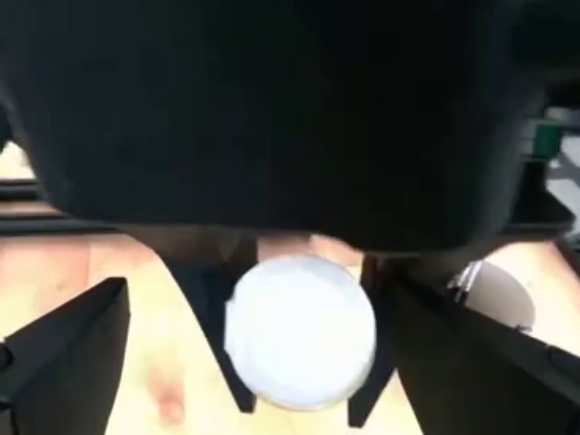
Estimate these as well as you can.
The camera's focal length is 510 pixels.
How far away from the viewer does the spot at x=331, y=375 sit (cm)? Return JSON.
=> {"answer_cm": 9.4}
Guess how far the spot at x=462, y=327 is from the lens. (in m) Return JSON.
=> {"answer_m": 0.086}
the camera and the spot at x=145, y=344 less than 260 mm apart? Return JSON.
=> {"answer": false}
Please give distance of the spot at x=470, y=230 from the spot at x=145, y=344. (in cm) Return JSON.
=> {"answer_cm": 48.0}
